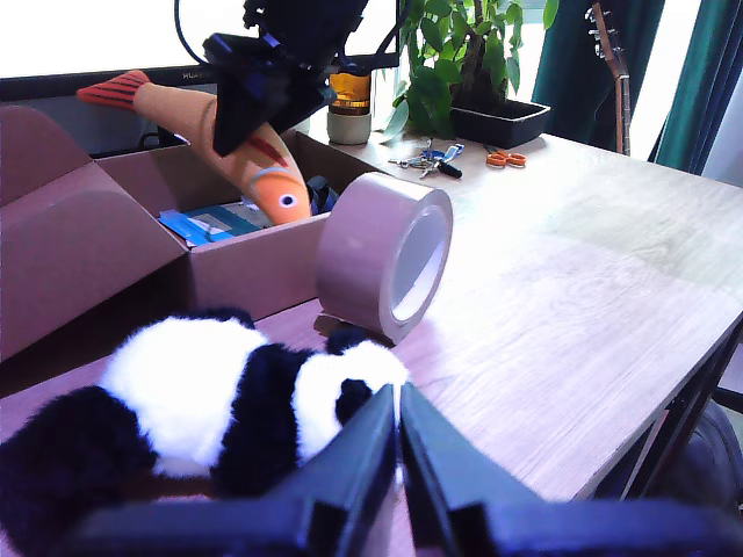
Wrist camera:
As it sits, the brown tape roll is 11.0 centimetres tall.
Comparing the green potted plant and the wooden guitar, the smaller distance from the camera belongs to the green potted plant.
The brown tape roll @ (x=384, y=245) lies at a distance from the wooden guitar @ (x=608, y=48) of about 92.6 centimetres.
